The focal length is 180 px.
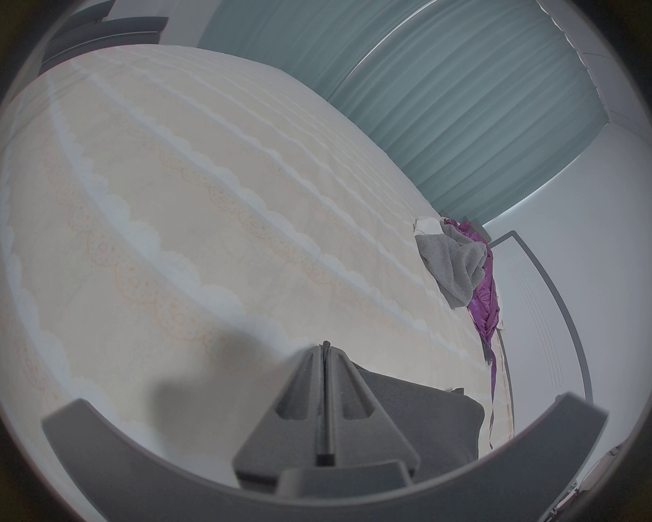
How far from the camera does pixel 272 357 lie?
0.275ft

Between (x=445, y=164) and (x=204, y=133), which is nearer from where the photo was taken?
(x=204, y=133)

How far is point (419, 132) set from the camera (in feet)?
3.356

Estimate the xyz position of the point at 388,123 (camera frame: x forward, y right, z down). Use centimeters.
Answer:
(105.6, 46.4, -101.9)

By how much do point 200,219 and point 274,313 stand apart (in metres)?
0.074

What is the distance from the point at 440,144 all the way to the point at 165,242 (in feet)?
5.245

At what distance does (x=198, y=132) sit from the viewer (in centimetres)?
12.1

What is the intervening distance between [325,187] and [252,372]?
7.96 inches

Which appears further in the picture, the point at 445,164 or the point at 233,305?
the point at 445,164

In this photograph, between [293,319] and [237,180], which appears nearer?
[293,319]

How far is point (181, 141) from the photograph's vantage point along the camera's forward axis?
0.105 metres

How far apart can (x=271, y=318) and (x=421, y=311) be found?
0.199m

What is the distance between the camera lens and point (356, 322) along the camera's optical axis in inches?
5.22

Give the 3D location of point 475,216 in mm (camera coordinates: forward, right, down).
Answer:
(1275, 1367, -412)

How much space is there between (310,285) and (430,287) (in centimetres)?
23.8

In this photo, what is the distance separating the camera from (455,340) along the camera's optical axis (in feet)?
0.818

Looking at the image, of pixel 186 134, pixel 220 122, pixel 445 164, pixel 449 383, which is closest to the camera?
pixel 186 134

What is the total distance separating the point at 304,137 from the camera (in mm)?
257

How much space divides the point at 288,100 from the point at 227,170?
0.405m

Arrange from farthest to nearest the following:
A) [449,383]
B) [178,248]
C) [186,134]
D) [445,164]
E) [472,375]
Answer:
[445,164]
[472,375]
[449,383]
[186,134]
[178,248]

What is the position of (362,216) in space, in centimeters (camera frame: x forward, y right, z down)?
(23.0, 5.0, -6.0)

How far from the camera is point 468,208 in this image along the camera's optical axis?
4.122ft

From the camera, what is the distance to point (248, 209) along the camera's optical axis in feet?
0.394
